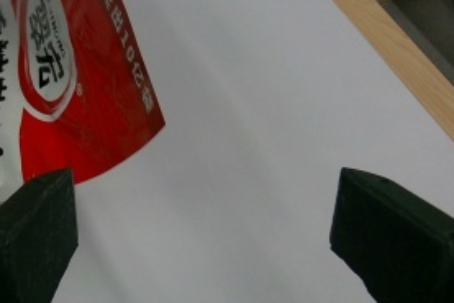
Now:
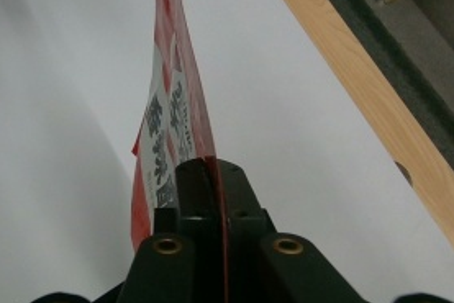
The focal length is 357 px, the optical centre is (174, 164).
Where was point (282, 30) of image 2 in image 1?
[325, 22]
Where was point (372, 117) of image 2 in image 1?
[440, 124]
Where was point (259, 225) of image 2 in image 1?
on the gripper
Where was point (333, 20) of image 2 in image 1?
[374, 11]
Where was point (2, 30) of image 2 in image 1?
out of view
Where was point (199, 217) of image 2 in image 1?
on the gripper
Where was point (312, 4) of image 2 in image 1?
out of view
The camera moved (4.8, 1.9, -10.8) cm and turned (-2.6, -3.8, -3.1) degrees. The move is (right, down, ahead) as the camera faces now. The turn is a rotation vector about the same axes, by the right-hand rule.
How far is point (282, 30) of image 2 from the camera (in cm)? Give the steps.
Same point in image 1: (325, 22)
Lens distortion: small
With the camera's turn undone = (325, 22) rotated by (2.6, 3.8, 3.1) degrees = (365, 7)
Disparity in x = 365 - 282 = 83 px
Pixels from centre = 365 - 174 = 191 px
Depth = (focal length * move right - pixels from centre * move ahead) / disparity = (357 * 4.8 - 191 * (-10.8)) / 83 = (1713.6 - (-2062.8)) / 83 = 3776.4 / 83 = 45.5 cm
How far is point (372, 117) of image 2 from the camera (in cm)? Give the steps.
Same point in image 1: (440, 124)
Lens distortion: small
With the camera's turn undone = (440, 124) rotated by (2.6, 3.8, 3.1) degrees = (483, 121)
Disparity in x = 483 - 372 = 111 px
Pixels from centre = 483 - 174 = 309 px
Depth = (focal length * move right - pixels from centre * move ahead) / disparity = (357 * 4.8 - 309 * (-10.8)) / 111 = (1713.6 - (-3337.2)) / 111 = 5050.8 / 111 = 45.5 cm
